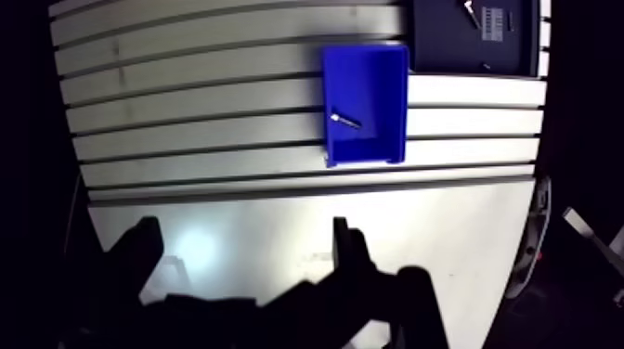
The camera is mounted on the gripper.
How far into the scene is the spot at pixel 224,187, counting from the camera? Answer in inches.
Roughly 21.5 in.
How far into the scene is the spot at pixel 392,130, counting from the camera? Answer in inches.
Roughly 18.8 in.
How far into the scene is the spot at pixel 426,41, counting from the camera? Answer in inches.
Roughly 17.6 in.
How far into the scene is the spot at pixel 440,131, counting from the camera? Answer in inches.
Roughly 20.2 in.
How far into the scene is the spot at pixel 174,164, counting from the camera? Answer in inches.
Roughly 20.7 in.
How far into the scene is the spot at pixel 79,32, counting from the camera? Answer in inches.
Roughly 16.7 in.
